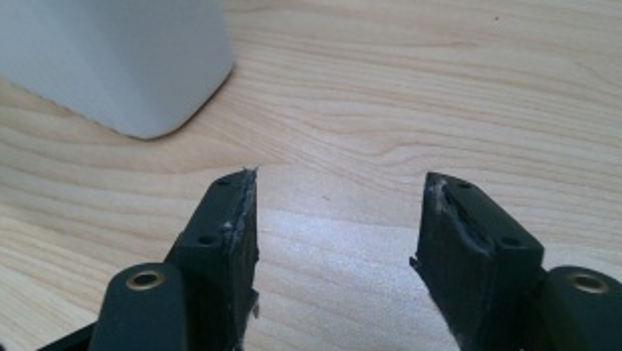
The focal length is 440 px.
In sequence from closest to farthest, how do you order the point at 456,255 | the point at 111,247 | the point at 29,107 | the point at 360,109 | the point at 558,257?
the point at 456,255, the point at 558,257, the point at 111,247, the point at 360,109, the point at 29,107

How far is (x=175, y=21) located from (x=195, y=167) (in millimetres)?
59

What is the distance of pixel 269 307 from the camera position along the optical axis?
0.15 metres

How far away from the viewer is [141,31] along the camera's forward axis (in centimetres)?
15.9

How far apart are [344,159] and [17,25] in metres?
0.13

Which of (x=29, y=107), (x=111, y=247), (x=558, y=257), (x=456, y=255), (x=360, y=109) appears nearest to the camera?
(x=456, y=255)

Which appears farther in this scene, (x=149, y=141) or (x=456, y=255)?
(x=149, y=141)

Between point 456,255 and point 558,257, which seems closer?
point 456,255

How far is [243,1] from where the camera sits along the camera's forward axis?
0.840 ft

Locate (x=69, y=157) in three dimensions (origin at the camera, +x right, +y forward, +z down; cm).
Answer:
(-11.1, 19.8, -0.8)

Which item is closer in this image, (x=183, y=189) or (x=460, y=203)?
(x=460, y=203)

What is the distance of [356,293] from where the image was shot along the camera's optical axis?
14.6 cm

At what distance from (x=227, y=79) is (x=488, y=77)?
0.12 meters

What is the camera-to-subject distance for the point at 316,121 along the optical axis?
19.4cm

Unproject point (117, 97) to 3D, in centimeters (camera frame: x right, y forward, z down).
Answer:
(-7.7, 17.3, -3.1)

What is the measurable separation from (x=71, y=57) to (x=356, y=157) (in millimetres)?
114

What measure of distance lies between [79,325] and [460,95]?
177 millimetres

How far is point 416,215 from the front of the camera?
0.527ft

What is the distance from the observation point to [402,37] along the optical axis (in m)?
0.22

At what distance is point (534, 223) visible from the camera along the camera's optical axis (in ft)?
0.50

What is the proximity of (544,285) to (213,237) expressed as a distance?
5.7 centimetres

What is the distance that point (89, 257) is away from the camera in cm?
16.5

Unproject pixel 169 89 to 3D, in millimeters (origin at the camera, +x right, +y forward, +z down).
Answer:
(-59, 181, -36)
